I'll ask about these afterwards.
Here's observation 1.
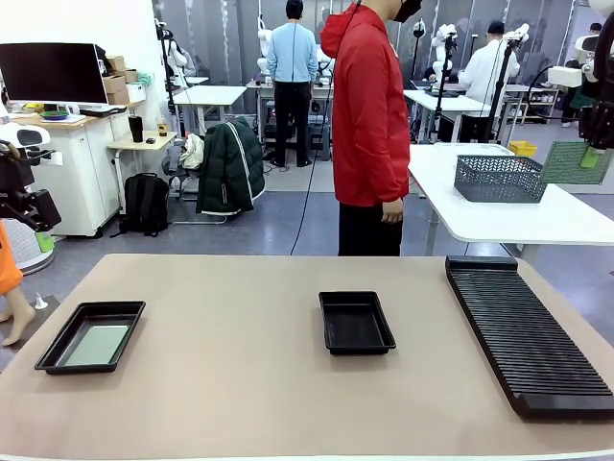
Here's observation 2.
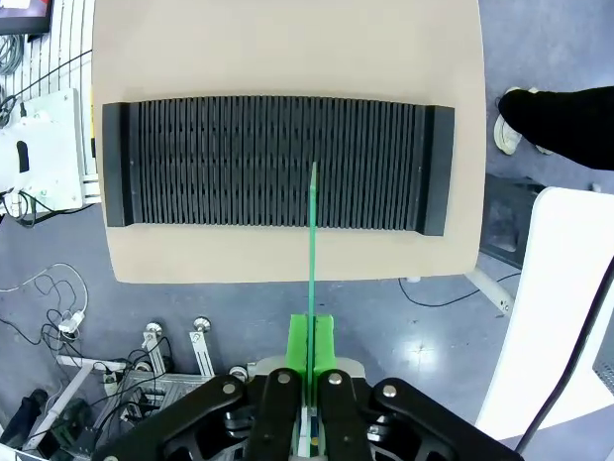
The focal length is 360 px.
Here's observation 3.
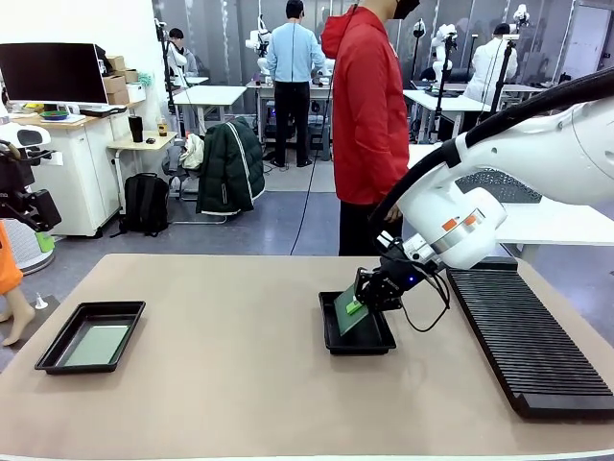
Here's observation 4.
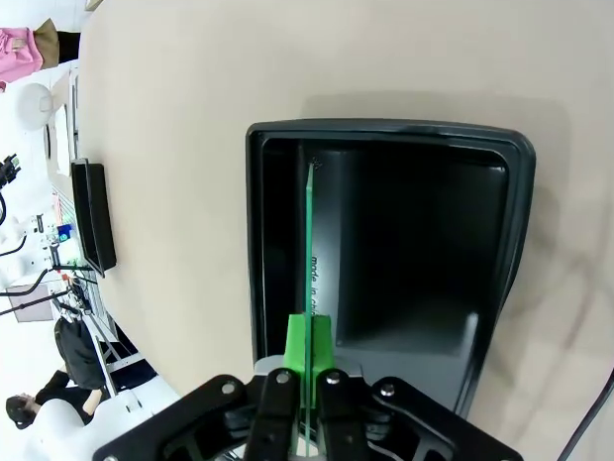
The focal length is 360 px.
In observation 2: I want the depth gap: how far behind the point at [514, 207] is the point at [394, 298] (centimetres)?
43.0 cm
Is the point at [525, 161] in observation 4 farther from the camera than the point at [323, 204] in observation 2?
no
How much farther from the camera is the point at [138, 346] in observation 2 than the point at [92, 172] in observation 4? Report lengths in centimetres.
114.8 cm
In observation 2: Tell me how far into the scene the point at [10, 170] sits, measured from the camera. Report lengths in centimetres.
45.1 cm
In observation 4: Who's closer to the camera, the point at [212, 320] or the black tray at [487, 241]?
the black tray at [487, 241]
